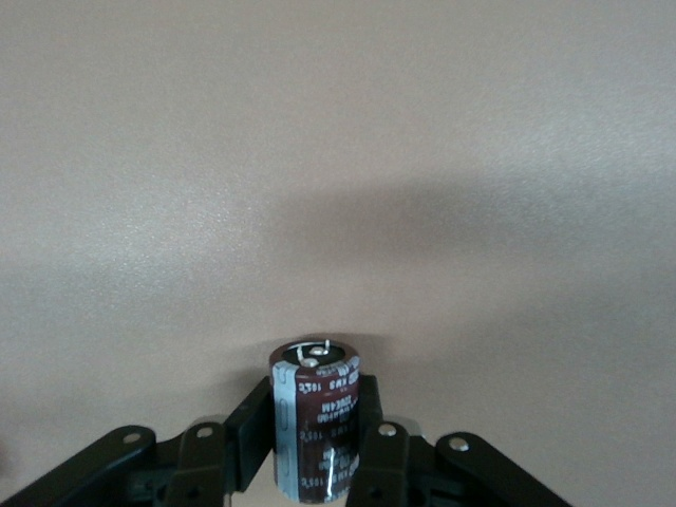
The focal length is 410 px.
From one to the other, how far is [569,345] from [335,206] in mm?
109

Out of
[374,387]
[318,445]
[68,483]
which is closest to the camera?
[68,483]

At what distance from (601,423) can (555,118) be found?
0.403 feet

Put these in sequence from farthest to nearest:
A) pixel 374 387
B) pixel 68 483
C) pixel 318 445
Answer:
pixel 374 387, pixel 318 445, pixel 68 483

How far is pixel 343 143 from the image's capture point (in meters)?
0.156

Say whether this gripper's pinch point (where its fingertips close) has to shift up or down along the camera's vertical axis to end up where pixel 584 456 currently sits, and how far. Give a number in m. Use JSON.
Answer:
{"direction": "down", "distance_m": 0.019}

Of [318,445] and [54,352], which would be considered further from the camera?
[54,352]

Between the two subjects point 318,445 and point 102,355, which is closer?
point 318,445

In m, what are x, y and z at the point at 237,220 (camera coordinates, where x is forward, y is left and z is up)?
(0.159, 0.040, 0.015)

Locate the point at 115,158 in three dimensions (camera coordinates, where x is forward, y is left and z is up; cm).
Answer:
(15.7, 8.7, 3.8)

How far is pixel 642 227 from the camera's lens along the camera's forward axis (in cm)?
15.8

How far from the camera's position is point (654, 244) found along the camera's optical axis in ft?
0.521

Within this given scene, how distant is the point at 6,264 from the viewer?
16.0 cm

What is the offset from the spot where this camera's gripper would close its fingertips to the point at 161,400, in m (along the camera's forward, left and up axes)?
(0.000, 0.063, 0.005)

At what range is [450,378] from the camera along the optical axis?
6.43 inches

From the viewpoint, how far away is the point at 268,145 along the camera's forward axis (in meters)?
0.156

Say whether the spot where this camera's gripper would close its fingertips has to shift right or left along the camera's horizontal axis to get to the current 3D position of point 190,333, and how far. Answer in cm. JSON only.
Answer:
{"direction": "left", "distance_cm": 5.0}

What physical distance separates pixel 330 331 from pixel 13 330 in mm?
127

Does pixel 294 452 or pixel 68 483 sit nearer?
pixel 68 483

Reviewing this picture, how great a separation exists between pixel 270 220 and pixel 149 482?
9.3cm

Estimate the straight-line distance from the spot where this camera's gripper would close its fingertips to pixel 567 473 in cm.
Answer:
10.6

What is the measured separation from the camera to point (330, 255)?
0.523 ft

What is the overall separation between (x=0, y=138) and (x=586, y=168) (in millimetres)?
226

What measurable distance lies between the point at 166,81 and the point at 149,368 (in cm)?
11.2

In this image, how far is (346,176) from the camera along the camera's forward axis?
15.7cm

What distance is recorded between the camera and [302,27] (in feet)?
0.502

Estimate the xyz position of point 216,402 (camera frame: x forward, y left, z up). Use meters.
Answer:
(0.164, 0.051, -0.058)
